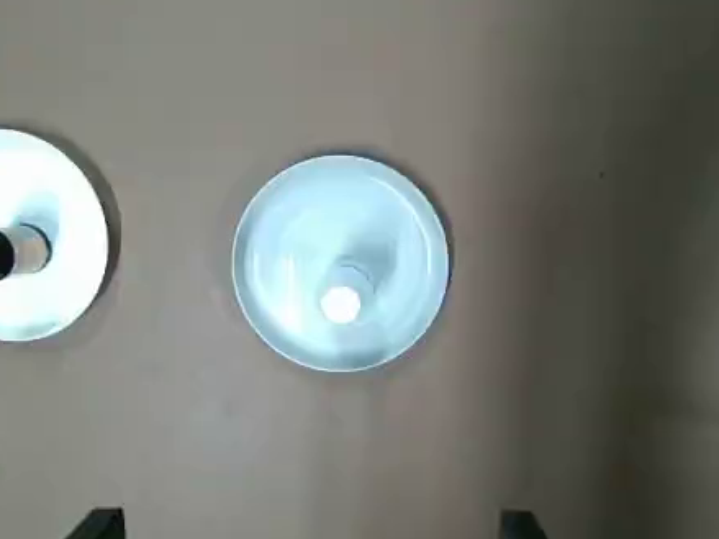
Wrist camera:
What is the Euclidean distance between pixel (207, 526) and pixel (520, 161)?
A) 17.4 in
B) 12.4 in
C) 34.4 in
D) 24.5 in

A)

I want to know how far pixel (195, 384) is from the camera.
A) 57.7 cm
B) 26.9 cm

A)

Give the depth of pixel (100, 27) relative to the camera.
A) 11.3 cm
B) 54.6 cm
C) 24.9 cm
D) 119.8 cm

B)

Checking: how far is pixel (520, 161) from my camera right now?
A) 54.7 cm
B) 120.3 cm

A)

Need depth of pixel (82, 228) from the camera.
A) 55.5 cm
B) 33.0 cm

A)

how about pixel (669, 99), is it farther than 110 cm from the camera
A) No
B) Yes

A)

